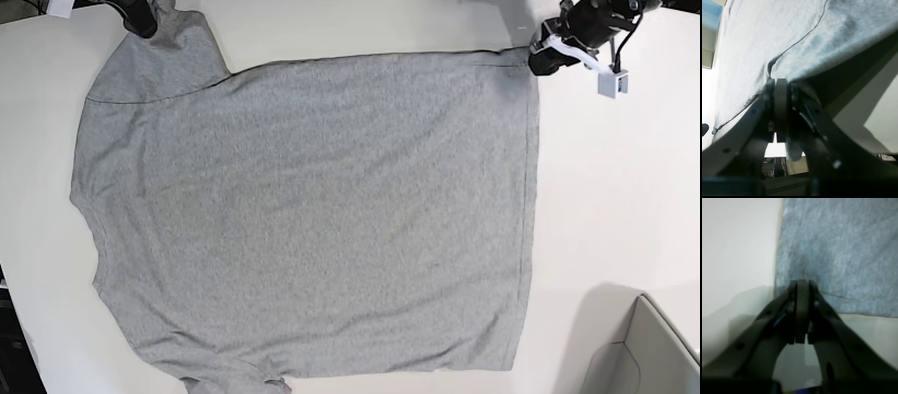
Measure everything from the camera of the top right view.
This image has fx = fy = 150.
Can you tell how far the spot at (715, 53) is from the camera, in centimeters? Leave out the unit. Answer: 87.1
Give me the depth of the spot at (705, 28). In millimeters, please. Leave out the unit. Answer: 855
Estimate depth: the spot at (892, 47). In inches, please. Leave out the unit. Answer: 5.3
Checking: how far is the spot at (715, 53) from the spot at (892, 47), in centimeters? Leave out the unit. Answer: 96.5
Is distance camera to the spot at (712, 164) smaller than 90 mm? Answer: Yes.
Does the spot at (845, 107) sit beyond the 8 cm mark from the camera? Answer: Yes.
